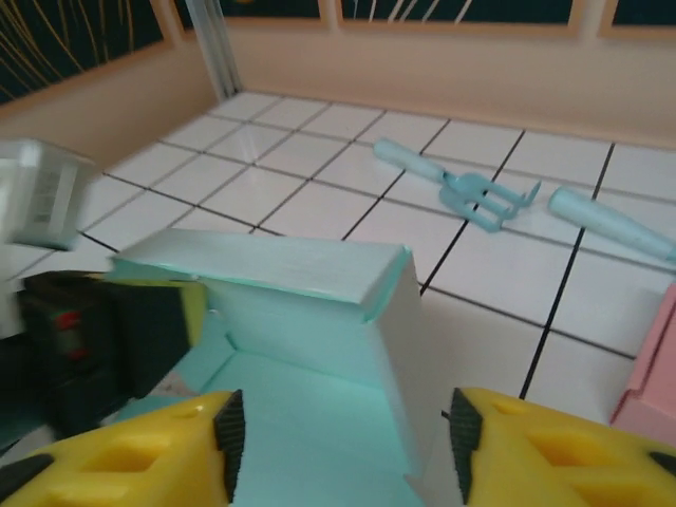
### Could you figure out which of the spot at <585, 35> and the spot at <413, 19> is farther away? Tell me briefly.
I think the spot at <413, 19>.

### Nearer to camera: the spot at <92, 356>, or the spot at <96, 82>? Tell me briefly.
The spot at <92, 356> is closer to the camera.

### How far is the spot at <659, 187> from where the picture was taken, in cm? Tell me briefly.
Somewhere near 41.3 centimeters.

